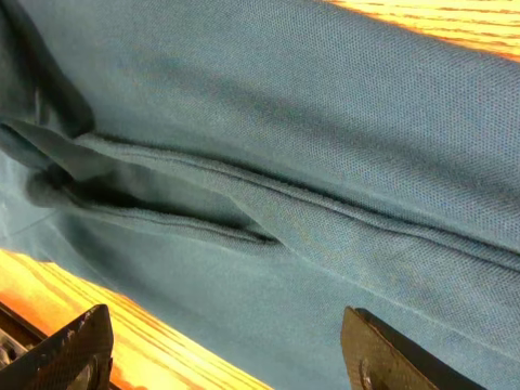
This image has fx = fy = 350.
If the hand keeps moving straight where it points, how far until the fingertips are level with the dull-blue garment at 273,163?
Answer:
The approach depth from the fingertips to the dull-blue garment at 273,163 is about 8.4 cm.
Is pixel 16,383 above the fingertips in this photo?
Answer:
No.
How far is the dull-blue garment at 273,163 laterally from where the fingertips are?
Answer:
The off-center distance of the dull-blue garment at 273,163 from the gripper centerline is 1.7 cm right.
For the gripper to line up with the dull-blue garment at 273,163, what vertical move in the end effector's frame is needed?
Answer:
Seen from the wrist camera, the dull-blue garment at 273,163 sits off the gripper axis vertically, at 1.6 cm up.
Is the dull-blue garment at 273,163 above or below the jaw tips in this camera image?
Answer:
The dull-blue garment at 273,163 appears above the jaw tips in the camera image.
